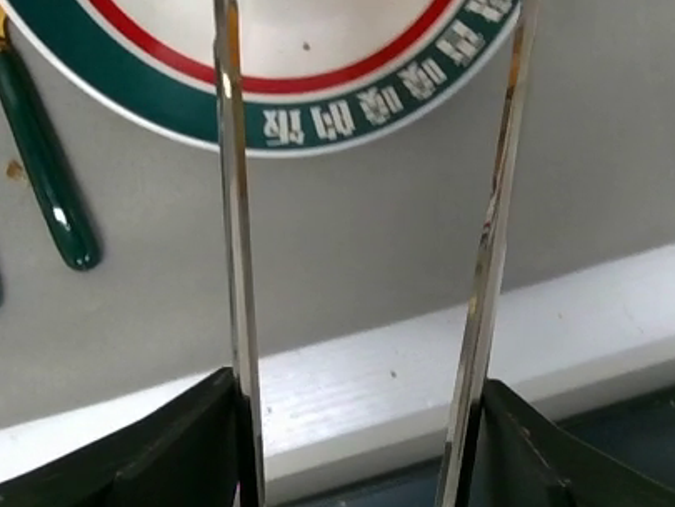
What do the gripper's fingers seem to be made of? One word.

Metal

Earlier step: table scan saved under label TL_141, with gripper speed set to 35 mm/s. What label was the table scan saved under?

The table scan was saved under the label TL_141.

Could you estimate how far the green-rimmed plate at (334, 115) is from the camera?

I'd estimate 23.5cm.

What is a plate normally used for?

It is normally used for holding or serving food.

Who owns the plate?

I can't tell from the photo who owns it.

